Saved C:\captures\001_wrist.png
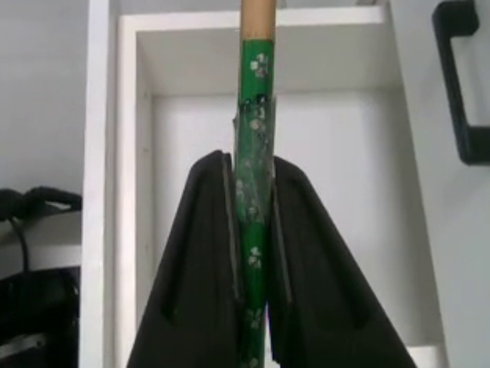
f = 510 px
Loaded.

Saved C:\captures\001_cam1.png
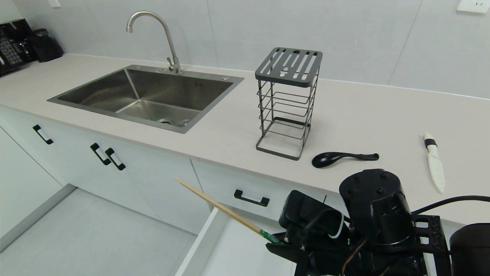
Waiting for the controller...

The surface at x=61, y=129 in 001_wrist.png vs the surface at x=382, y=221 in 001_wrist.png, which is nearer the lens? the surface at x=382, y=221 in 001_wrist.png
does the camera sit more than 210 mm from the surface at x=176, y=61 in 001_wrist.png yes
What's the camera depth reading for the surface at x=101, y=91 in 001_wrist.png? 416 mm
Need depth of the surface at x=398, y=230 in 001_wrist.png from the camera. 571 mm
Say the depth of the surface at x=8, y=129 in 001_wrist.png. 1006 mm
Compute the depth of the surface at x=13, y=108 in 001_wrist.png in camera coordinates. 1019 mm
